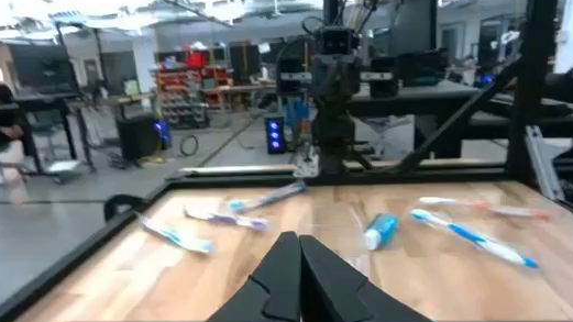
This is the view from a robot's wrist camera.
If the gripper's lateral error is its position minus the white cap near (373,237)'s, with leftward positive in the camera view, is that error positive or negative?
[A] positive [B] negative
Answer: [A]
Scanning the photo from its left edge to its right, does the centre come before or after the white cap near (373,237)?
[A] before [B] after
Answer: [A]
